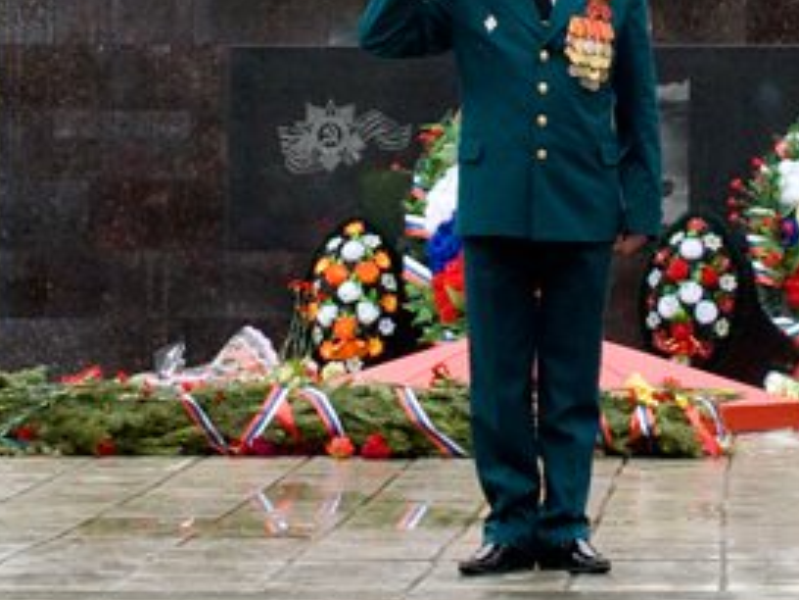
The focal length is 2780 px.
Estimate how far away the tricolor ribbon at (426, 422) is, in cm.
971.9
